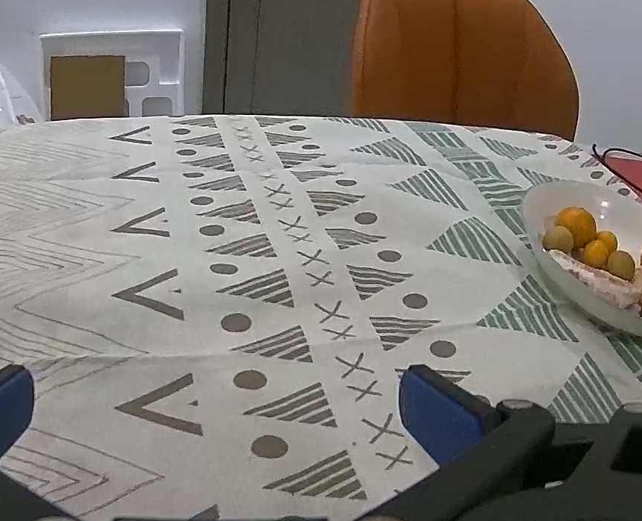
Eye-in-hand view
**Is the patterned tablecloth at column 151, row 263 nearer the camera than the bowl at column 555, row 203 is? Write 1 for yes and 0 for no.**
1

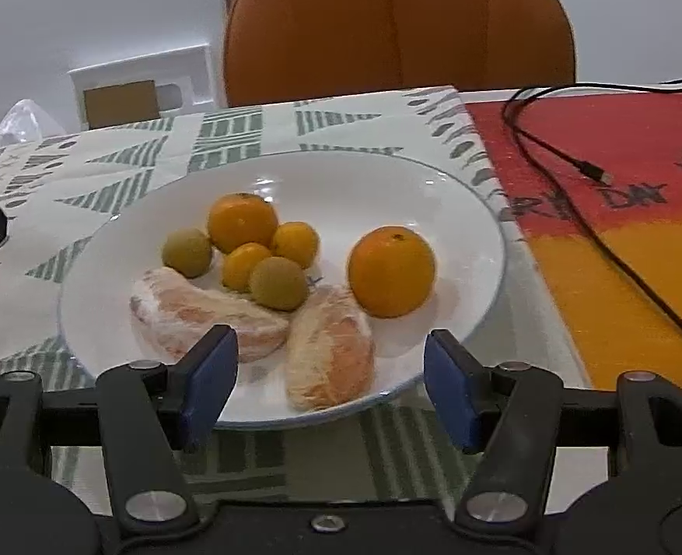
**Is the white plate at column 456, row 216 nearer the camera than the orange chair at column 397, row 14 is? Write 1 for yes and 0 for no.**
1

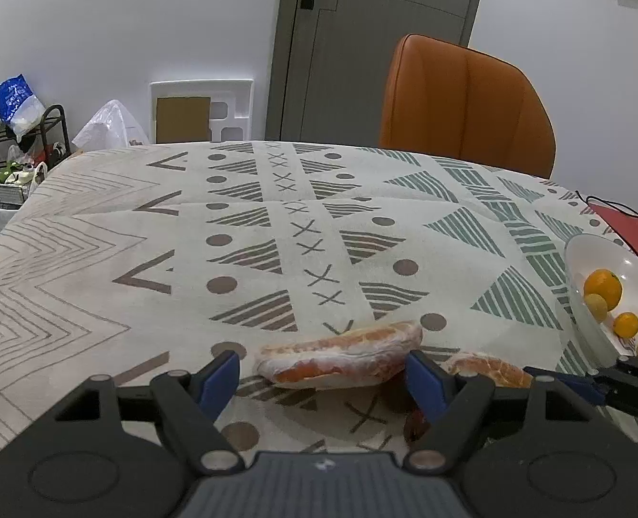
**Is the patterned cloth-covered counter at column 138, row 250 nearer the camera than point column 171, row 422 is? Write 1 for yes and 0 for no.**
0

